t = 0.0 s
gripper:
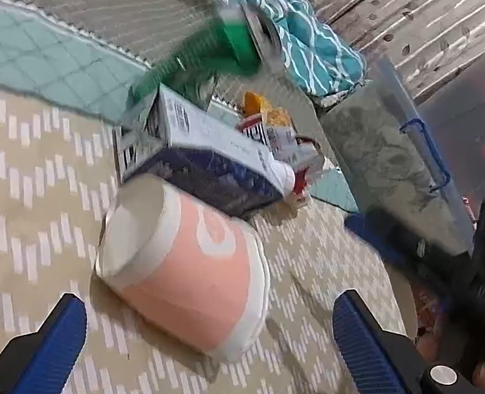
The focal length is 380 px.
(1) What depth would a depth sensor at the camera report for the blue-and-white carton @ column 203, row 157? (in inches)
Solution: Along the camera's viewing axis, the blue-and-white carton @ column 203, row 157 is 8.6 in out.
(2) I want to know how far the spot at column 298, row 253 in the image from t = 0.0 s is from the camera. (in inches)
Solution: The z-distance from the camera to the spot at column 298, row 253 in the image from t = 0.0 s is 14.4 in.
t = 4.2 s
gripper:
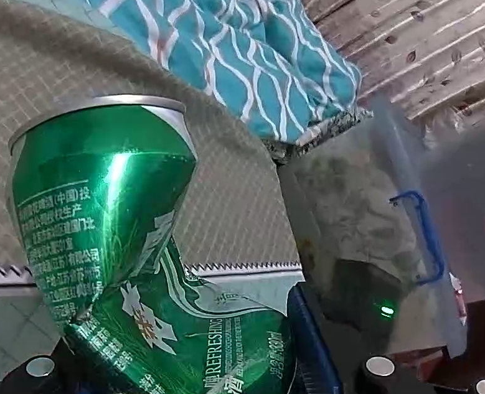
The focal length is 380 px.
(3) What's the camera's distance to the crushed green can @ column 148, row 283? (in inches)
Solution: The distance between the lens and the crushed green can @ column 148, row 283 is 3.9 in.
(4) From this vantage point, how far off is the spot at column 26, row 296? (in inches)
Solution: The depth of the spot at column 26, row 296 is 7.9 in.
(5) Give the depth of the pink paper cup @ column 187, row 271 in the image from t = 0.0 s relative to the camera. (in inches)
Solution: The distance between the lens and the pink paper cup @ column 187, row 271 in the image from t = 0.0 s is 6.6 in.
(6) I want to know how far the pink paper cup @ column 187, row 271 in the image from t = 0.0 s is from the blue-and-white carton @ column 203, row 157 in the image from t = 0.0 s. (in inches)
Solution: From the pink paper cup @ column 187, row 271 in the image from t = 0.0 s to the blue-and-white carton @ column 203, row 157 in the image from t = 0.0 s it is 3.0 in.
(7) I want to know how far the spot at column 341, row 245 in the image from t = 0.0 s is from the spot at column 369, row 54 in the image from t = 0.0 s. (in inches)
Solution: Going straight from the spot at column 341, row 245 in the image from t = 0.0 s to the spot at column 369, row 54 in the image from t = 0.0 s covers 47.0 in.
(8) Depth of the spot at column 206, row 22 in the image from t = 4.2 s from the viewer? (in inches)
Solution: In camera coordinates, the spot at column 206, row 22 in the image from t = 4.2 s has a depth of 22.3 in.
